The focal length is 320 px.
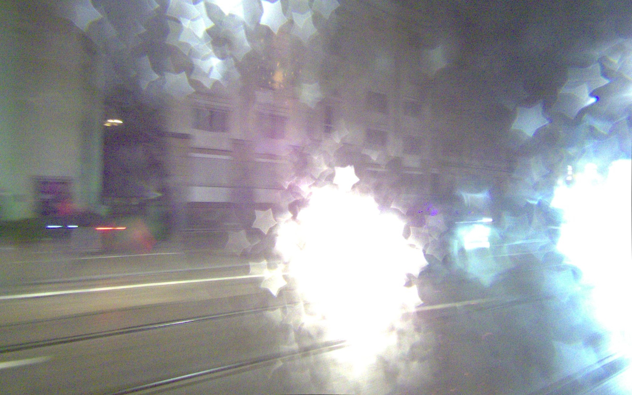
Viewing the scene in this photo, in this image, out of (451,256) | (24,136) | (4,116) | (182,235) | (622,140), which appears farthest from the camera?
(622,140)

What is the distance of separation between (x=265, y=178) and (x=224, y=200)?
288cm

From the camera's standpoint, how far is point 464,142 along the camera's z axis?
29278 mm

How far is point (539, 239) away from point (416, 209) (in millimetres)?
10242

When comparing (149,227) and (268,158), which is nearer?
(268,158)

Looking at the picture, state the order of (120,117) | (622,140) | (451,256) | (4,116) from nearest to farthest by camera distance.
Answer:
(451,256) < (4,116) < (622,140) < (120,117)

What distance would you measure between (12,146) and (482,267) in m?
23.6

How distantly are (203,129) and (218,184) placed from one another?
311 centimetres

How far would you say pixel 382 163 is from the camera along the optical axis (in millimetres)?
24829

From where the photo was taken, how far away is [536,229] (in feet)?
51.9

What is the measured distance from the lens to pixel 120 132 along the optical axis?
104 feet

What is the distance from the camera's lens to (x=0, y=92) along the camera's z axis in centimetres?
1629

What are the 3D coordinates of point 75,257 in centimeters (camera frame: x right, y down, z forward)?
(-639, 147, 855)

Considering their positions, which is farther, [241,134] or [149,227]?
[149,227]

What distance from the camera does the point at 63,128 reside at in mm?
19985

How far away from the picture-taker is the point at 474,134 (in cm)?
3044

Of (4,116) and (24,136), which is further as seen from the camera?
(24,136)

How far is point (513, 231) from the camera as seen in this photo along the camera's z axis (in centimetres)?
1532

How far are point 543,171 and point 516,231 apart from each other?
85.0 feet

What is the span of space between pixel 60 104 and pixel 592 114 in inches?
1357

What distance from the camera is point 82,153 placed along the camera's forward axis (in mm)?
22451

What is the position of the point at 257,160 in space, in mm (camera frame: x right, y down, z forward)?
(-3735, -2359, 19966)

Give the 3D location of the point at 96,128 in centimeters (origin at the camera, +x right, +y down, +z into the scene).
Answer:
(-1801, -556, 2635)
